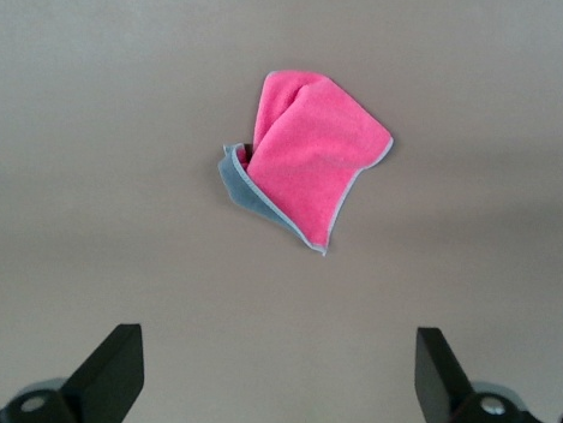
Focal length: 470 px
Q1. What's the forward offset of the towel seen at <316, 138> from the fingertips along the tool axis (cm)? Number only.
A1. 36.4

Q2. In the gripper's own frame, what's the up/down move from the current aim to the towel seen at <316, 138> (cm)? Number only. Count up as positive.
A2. +5.0

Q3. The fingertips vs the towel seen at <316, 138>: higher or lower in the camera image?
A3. lower

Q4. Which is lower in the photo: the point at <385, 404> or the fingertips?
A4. the point at <385, 404>

